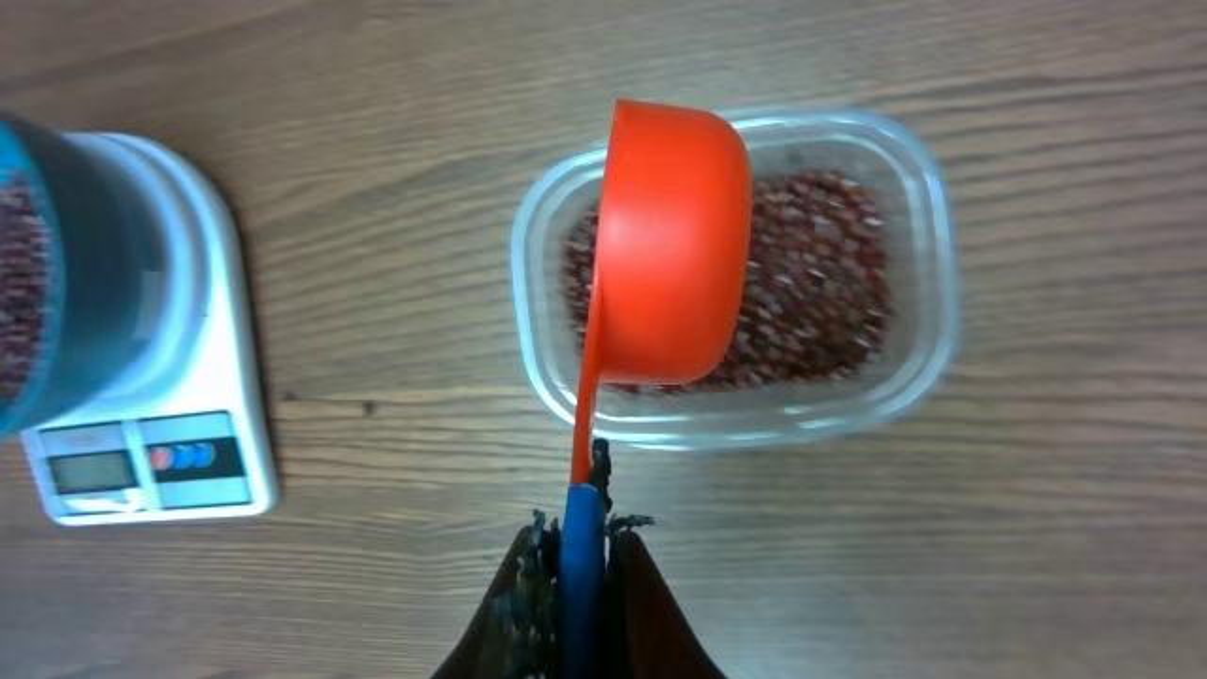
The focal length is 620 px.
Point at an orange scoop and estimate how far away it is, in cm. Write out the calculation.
Position in the image: (672, 244)
Opposite edges: (593, 291), (738, 308)
Span in the image = sqrt((738 - 593)^2 + (308 - 291)^2) = 146 px
Physical span: about 2.9 cm
Depth = focal length * physical span / span in the image = 620 * 2.9 / 146 = 12.3 cm
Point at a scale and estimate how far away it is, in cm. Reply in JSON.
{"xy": [153, 455], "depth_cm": 34.7}
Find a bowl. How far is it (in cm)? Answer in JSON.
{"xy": [849, 140], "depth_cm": 21.8}
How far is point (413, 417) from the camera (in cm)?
33.3
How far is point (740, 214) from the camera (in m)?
0.118
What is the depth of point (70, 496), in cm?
36.4
